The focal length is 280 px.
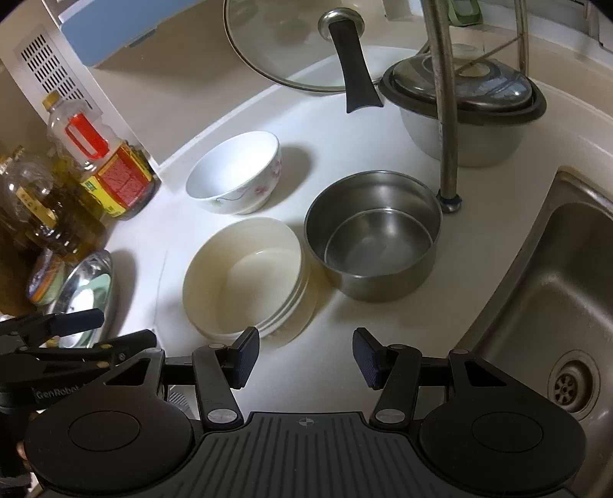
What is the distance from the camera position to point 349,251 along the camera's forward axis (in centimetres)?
26.6

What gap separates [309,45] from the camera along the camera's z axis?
43.2 centimetres

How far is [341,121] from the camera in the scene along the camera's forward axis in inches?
15.94

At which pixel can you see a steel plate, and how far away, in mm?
(82,291), 394 mm

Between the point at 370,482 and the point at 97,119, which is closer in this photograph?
the point at 370,482

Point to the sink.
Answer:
(556,307)

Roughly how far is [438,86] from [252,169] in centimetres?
26.0

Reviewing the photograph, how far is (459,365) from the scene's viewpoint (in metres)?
0.072

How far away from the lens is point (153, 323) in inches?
11.85

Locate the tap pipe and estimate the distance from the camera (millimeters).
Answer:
(446, 115), 176 millimeters

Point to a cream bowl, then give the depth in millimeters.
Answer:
(245,278), 288 millimeters

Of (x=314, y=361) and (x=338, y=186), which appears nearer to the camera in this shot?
(x=314, y=361)

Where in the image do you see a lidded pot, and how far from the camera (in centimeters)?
(466, 111), 19.6 centimeters

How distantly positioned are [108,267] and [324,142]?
1.230 ft

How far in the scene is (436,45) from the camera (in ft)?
0.439

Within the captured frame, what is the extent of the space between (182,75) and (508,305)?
0.517 metres

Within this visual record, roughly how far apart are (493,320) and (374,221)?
0.149 m

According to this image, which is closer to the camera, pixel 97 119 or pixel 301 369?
pixel 301 369

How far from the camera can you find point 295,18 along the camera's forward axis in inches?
15.05

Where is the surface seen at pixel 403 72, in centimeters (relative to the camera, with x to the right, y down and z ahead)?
(12.5, -22.0, 26.0)

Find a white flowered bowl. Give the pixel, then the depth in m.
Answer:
[236,172], 0.367 m

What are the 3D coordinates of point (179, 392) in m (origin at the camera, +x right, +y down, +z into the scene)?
(-0.115, 0.129, 0.241)

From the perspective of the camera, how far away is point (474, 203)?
0.245 meters
